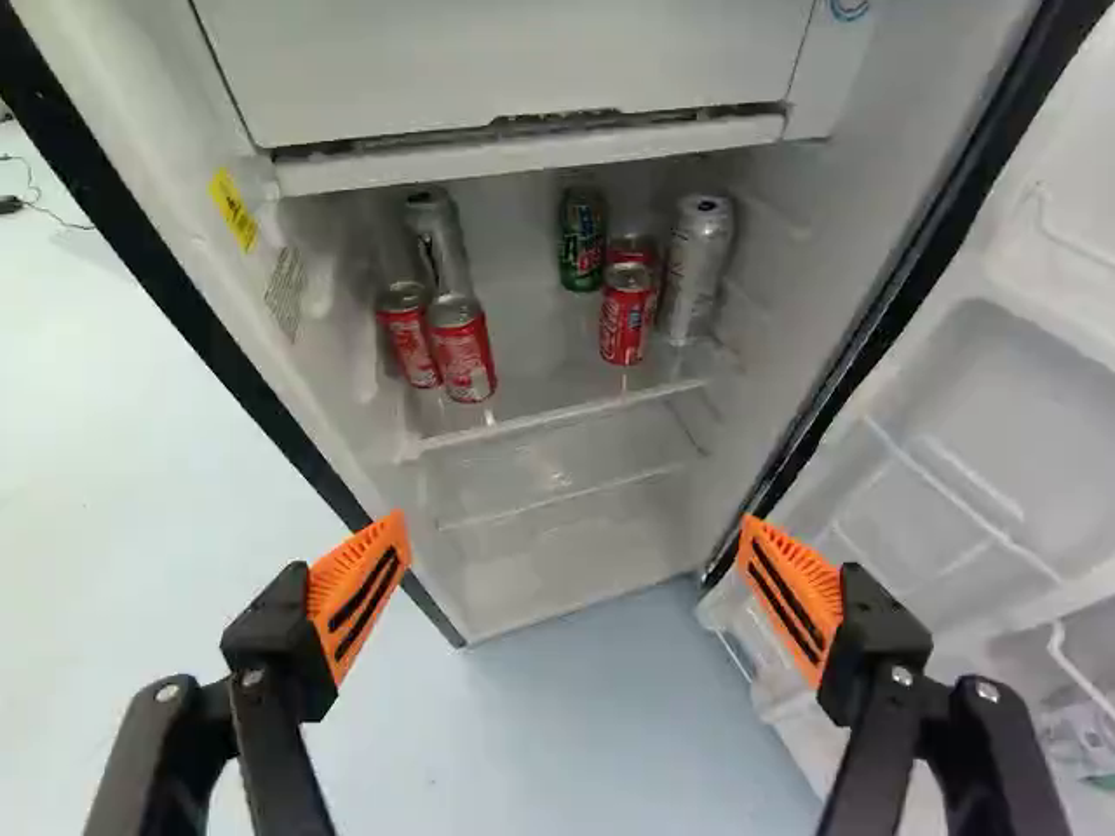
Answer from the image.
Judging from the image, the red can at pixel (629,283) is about 4.4 in long.
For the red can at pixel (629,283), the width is 2.2 in.
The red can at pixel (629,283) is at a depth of 17.2 in.
